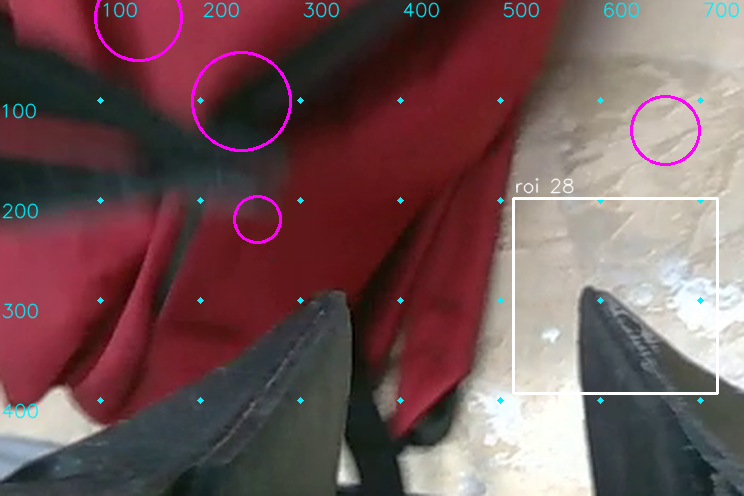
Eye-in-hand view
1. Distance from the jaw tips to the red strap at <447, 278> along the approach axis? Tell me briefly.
About 13.0 centimeters, forward only.
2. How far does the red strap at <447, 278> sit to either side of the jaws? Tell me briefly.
Roughly 0.8 centimeters to the left.
